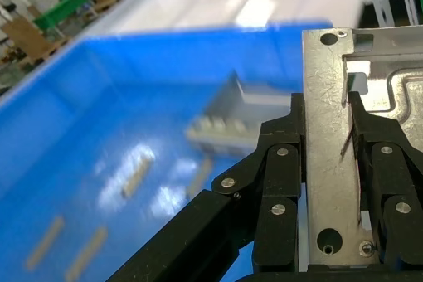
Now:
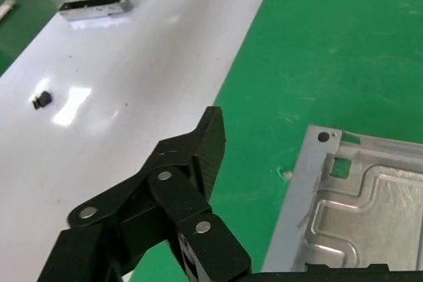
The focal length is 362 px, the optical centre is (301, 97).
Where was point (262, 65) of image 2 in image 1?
out of view
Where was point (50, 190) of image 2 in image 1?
out of view
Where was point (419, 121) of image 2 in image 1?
out of view
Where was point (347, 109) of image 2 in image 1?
out of view
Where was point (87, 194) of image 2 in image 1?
out of view
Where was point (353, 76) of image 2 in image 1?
out of view
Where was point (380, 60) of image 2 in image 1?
out of view
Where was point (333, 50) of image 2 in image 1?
out of view
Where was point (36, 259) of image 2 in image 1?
out of view
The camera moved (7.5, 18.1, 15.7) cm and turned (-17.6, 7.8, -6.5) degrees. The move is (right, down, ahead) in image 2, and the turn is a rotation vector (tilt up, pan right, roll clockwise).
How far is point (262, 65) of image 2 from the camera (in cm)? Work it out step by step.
Same point in image 1: out of view, so can't triangulate
Depth by eye ~ 31.2 cm
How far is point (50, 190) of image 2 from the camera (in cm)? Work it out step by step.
Same point in image 1: out of view, so can't triangulate
Depth by eye ~ 44.1 cm
